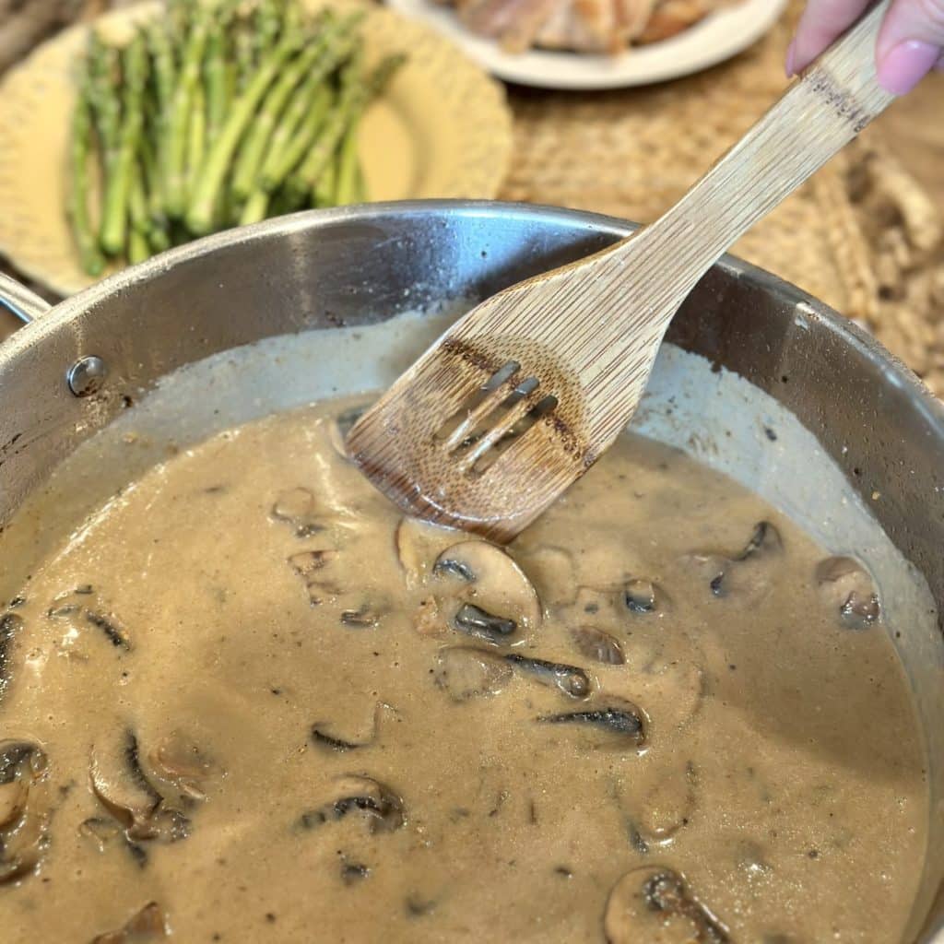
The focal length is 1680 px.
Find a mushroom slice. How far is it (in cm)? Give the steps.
Pixel: (132, 790)
Endpoints: (99, 740), (168, 841)
Span in pixels = √((168 − 99)² + (841 − 740)²) = 122 px
Real span ≈ 3.7 cm
Distance = focal length × real span / span in pixels = 1680 × 3.7 / 122 = 51.0 cm
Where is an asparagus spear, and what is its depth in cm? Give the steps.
Pixel: (125, 147)
Endpoints: (111, 253), (139, 34)
Span in pixels = √((139 − 111)² + (253 − 34)²) = 221 px
Real span ≈ 10.5 cm
Distance = focal length × real span / span in pixels = 1680 × 10.5 / 221 = 79.8 cm
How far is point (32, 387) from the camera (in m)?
0.54
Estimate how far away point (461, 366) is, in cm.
56.9
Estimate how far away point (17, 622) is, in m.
0.56
